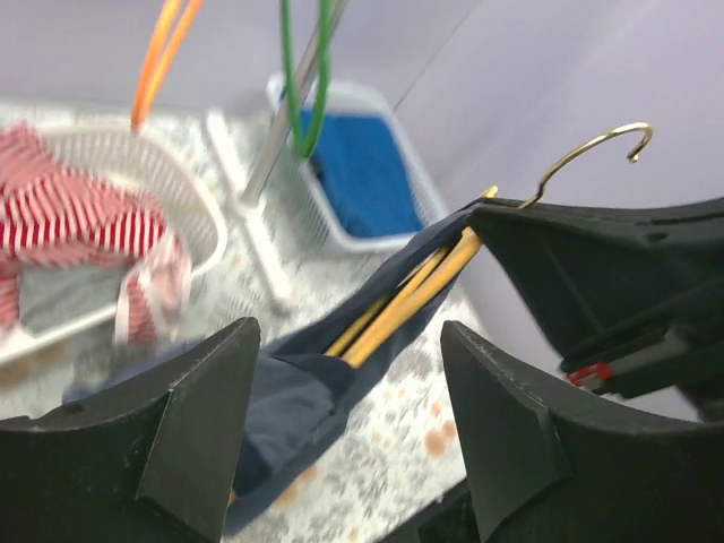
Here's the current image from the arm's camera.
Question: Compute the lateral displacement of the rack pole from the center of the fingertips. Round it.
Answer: Just about 5 cm left.

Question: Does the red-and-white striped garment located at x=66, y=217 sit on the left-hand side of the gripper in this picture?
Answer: Yes

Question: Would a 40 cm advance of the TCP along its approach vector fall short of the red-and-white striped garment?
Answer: No

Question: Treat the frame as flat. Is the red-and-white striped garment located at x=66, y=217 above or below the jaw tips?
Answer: The red-and-white striped garment located at x=66, y=217 appears above the jaw tips in the frame.

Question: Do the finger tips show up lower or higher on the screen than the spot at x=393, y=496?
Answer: In the picture, the finger tips appear higher than the spot at x=393, y=496.

